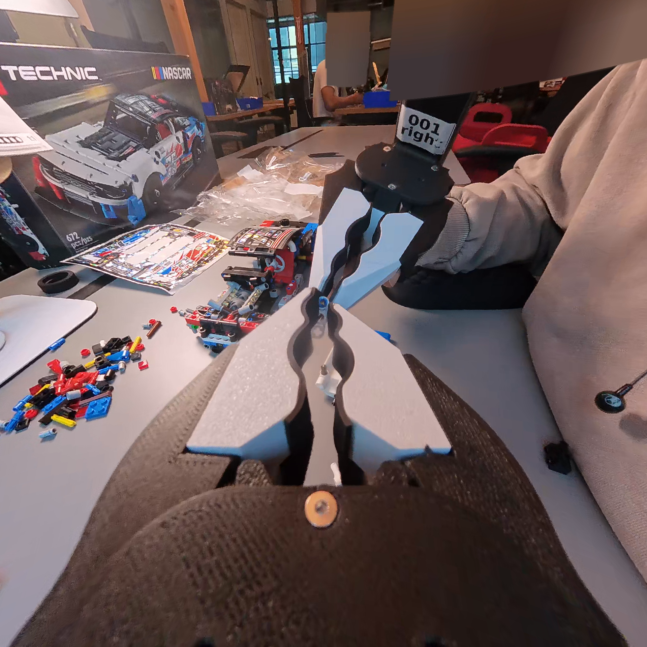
What's the distance from my viewpoint to the spot at (564, 208)?
Answer:
About 0.261 m.
Estimate, in the real 3D scene, the distance from the spot at (42, 557) to the spot at (3, 258).
Answer:
roughly 2.348 m
Could you tell me how far apart the spot at (629, 402) and the spot at (608, 221) really are?
Answer:
Close to 0.125 m.
Judging by depth only, is the spot at (234, 453) nearer to the viewer than the spot at (633, 616)?
Answer:
yes
